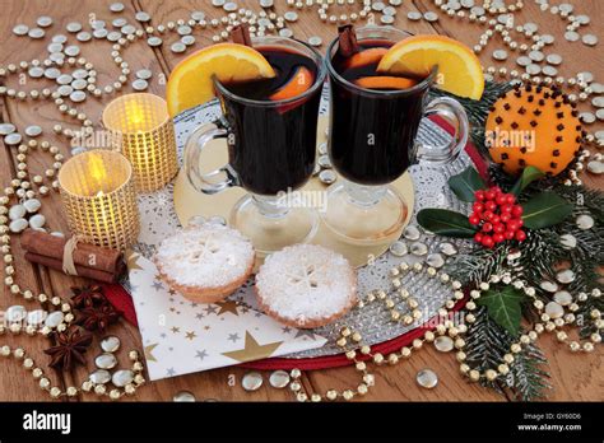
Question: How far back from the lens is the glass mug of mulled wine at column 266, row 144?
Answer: about 29.6 in

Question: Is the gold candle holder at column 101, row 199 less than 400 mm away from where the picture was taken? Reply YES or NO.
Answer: NO

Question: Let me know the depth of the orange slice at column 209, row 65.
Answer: about 29.3 in

